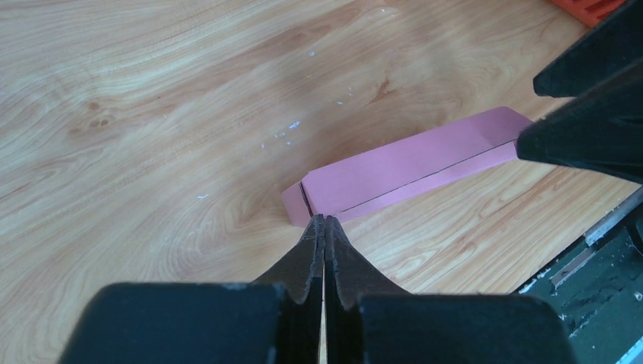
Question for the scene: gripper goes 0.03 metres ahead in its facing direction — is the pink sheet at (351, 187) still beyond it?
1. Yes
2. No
2.
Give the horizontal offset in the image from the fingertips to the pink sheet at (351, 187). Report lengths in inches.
Right: 0.5 inches.
